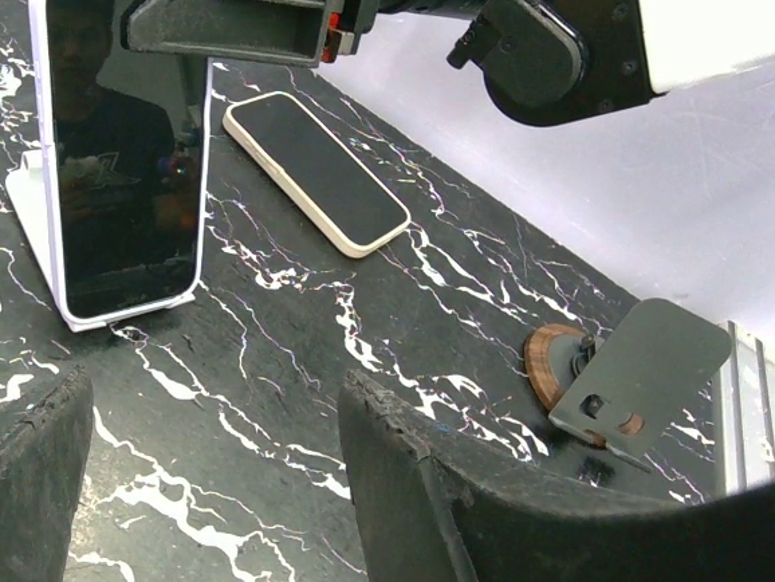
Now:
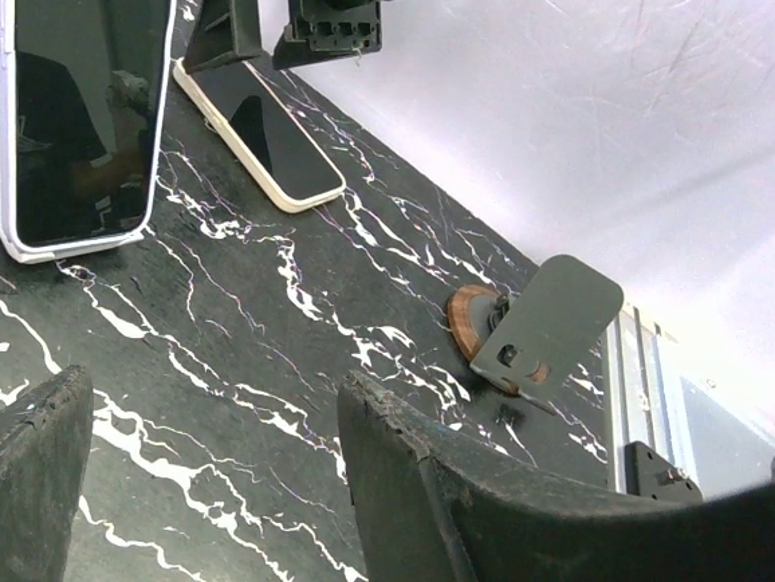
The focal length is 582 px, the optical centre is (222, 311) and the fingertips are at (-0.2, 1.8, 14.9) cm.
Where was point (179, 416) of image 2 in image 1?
[227, 480]
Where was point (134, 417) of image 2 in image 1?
[182, 483]
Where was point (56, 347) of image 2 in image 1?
[107, 412]
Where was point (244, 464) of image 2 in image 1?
[294, 531]
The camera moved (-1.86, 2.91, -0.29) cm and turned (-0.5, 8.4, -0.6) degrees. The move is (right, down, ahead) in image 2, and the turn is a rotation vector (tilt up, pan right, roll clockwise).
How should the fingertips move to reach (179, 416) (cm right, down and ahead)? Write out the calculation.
In image 1: (227, 480)
Lens distortion: small
Without the rotation = (227, 480) rotated by (0.5, -8.4, 0.6) degrees = (139, 476)
Shift in y = 476 − 416 = 60 px
Pixels from centre = 476 − 311 = 165 px
Depth = (focal length × move down − pixels from centre × move ahead) / shift = (582 × 2.91 − 165 × (-0.29)) / 60 = (1693.62 − (-47.85)) / 60 = 1741.47 / 60 = 29.0 cm
Right of the camera = (x − centre x) × depth / focal length = (179 − 222) × 29.0 / 582 = -2.1 cm
Down from the camera = (y − centre y) × depth / focal length = (416 − 311) × 29.0 / 582 = 5.2 cm
From the fingertips = (right, down, depth) − fingertips = (-2.1, 5.2, 29.0) − (-0.2, 1.8, 14.9) = (-1.9, 3.4, 14.1) cm
Between the fingers? no
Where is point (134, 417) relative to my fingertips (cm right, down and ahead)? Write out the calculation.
In image 1: (182, 483)
Lens distortion: small
Without the rotation = (182, 483) rotated by (0.5, -8.4, 0.6) degrees = (93, 480)
Shift in y = 480 − 417 = 63 px
Pixels from centre = 480 − 311 = 169 px
Depth = (focal length × move down − pixels from centre × move ahead) / shift = (582 × 2.91 − 169 × (-0.29)) / 63 = (1693.62 − (-49.01)) / 63 = 1742.63 / 63 = 27.7 cm
Right of the camera = (x − centre x) × depth / focal length = (134 − 222) × 27.7 / 582 = -4.2 cm
Down from the camera = (y − centre y) × depth / focal length = (417 − 311) × 27.7 / 582 = 5.0 cm
From the fingertips = (right, down, depth) − fingertips = (-4.2, 5.0, 27.7) − (-0.2, 1.8, 14.9) = (-4.0, 3.2, 12.8) cm
Between the fingers? no
